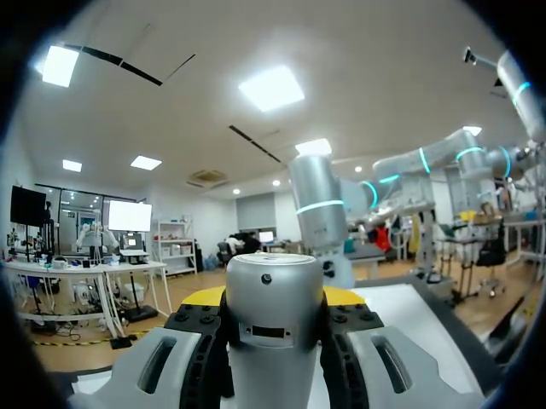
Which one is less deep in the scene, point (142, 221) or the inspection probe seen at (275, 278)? The inspection probe seen at (275, 278)
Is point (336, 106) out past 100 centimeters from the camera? Yep
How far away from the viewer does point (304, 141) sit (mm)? ~3103 millimeters
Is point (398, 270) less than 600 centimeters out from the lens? Yep
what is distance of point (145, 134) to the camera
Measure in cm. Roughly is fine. ~207 centimeters
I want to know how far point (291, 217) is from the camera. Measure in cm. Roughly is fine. ~517 centimeters
